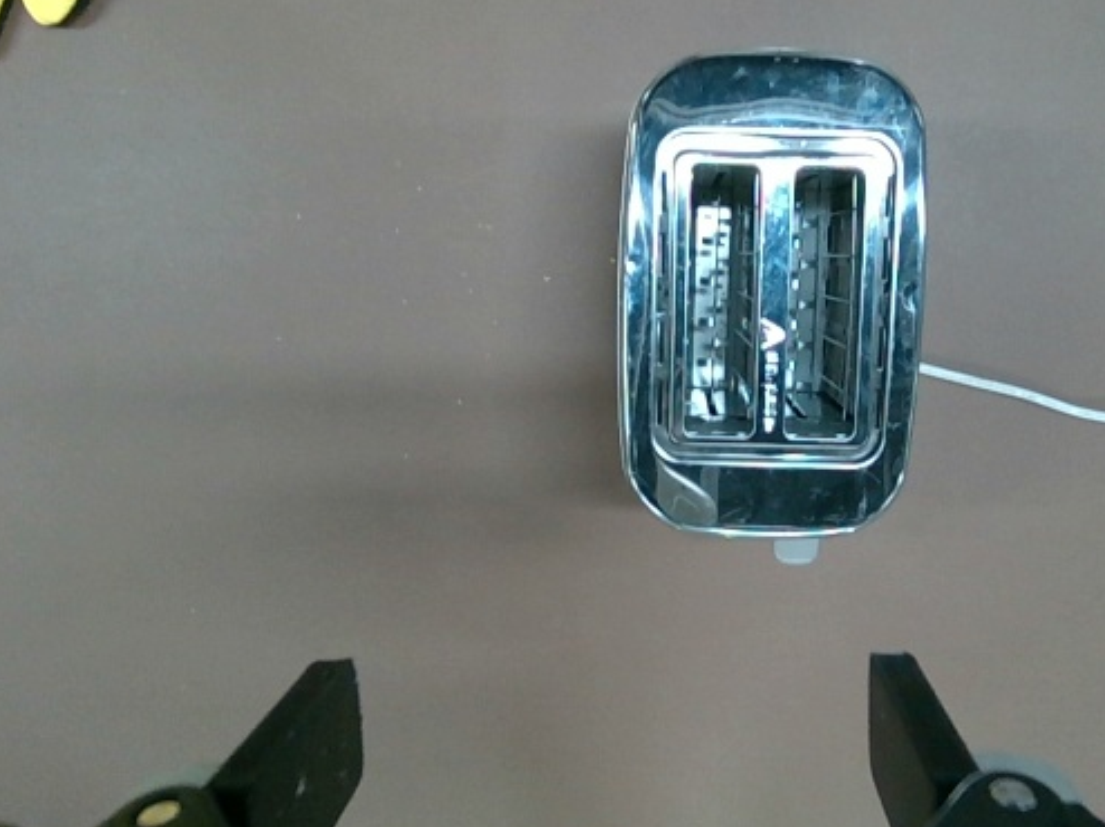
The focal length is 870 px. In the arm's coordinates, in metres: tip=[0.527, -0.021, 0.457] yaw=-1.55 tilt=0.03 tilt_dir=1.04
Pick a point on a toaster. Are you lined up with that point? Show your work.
Toaster: pixel (777, 327)
Spot straight below the gripper: (659, 415)
Gap right in the picture ≈ 0.061 m
Gap up in the picture ≈ 0.046 m
Picture right, in the arm's axes = (cos(yaw), sin(yaw)) = (cos(-1.55), sin(-1.55)) = (0.021, -1.000)
Picture up, in the arm's axes = (-sin(yaw), cos(yaw)) = (1.000, 0.021)
Move = gap right × picture right + gap up × picture up = 0.061 × (0.021, -1.000) + 0.046 × (1.000, 0.021) = (0.047, -0.060) m
New position = tip + move = (0.527, -0.021) + (0.047, -0.060) = (0.574, -0.081) m
Distance to move = √(0.047² + (-0.060)²) = 0.076 m
Lined up (within 0.02 m)? 0.076 ≥ 0.02, so no
